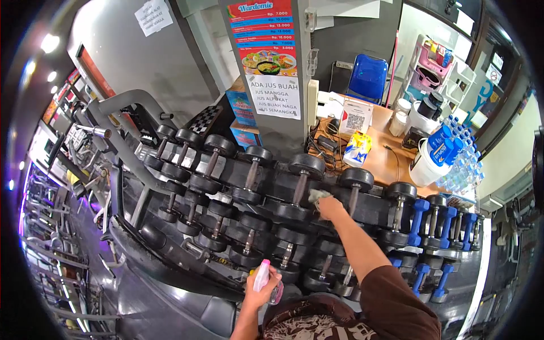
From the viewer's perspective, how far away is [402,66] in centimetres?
257.2

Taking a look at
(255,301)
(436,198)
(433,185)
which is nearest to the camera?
(255,301)

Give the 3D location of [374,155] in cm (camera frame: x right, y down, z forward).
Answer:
(50.1, -8.5, 82.6)

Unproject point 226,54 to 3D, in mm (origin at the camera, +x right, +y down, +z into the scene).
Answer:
(-321, -710, 850)

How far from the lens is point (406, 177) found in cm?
74.3

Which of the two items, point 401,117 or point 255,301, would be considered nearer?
point 255,301

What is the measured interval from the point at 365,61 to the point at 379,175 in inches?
54.80

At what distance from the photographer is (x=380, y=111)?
3.251ft

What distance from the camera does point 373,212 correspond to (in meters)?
0.629

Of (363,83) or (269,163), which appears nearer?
(269,163)

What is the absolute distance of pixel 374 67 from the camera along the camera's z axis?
1373 mm

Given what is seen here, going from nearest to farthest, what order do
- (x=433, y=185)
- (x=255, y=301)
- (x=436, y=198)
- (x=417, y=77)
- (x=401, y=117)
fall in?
(x=255, y=301)
(x=436, y=198)
(x=433, y=185)
(x=401, y=117)
(x=417, y=77)

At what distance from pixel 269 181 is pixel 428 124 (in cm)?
91.3

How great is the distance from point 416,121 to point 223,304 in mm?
1698

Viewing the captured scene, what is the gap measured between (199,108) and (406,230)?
1.543m

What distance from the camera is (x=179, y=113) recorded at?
139.6 centimetres

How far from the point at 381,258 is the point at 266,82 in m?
0.683

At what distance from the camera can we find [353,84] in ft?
5.244

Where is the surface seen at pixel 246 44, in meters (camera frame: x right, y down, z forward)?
(-0.113, -0.435, 0.474)

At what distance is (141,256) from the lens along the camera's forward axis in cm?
22.0

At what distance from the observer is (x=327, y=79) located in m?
1.982

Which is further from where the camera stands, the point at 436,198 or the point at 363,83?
the point at 363,83

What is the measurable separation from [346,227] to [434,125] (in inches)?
32.18
